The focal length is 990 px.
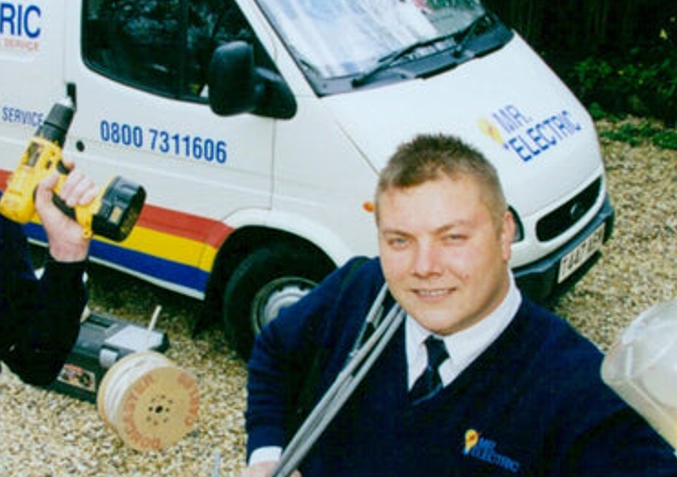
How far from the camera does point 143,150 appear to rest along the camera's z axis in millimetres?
5012

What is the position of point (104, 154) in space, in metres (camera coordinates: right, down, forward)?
(-1.22, -0.44, 5.14)

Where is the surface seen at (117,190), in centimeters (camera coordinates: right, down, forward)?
(-53, -11, 235)

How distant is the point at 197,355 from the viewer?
5.37m

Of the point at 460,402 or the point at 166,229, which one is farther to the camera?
the point at 166,229

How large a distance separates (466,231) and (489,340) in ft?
0.71

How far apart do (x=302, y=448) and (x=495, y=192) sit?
647 millimetres

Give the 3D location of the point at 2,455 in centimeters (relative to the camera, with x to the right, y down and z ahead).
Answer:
(-158, 102, 451)

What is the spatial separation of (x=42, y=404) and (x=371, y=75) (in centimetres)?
234

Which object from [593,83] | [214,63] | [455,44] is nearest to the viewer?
[214,63]

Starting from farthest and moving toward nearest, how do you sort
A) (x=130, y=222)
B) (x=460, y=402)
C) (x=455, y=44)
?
(x=455, y=44) → (x=130, y=222) → (x=460, y=402)

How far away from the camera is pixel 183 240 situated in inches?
199

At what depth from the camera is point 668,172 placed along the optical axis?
27.6ft

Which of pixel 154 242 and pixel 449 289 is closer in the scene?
pixel 449 289

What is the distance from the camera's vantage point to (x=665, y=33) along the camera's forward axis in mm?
9891

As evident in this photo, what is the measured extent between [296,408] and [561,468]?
70cm

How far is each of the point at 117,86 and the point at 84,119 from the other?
11.6 inches

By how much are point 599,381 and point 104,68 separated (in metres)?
3.80

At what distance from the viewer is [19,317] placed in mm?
2424

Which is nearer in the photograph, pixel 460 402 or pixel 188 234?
pixel 460 402

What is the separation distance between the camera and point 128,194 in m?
2.34

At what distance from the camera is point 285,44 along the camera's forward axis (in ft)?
15.0

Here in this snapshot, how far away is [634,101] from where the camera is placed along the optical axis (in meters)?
9.87
